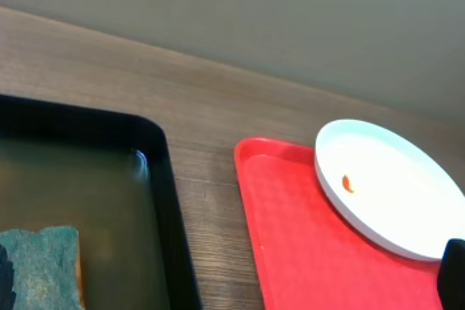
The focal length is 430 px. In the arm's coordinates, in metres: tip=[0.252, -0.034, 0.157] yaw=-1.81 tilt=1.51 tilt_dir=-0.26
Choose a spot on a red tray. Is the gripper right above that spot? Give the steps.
Red tray: at (311, 257)
Where the gripper would land: below the image
Gap right in the image ≈ 0.136 m
Gap up in the image ≈ 0.185 m
Image right, in the arm's axes = (cos(yaw), sin(yaw)) = (cos(-1.81), sin(-1.81)) = (-0.237, -0.972)
Image up, in the arm's axes = (-sin(yaw), cos(yaw)) = (0.972, -0.237)
Move = gap right × image right + gap up × image up = 0.136 × (-0.237, -0.972) + 0.185 × (0.972, -0.237) = (0.148, -0.176) m
Target = tip + move = (0.252, -0.034) + (0.148, -0.176) = (0.400, -0.210) m
Distance to move = √(0.148² + (-0.176)²) = 0.230 m
Lined up (within 0.02 m)? 0.230 ≥ 0.02, so no
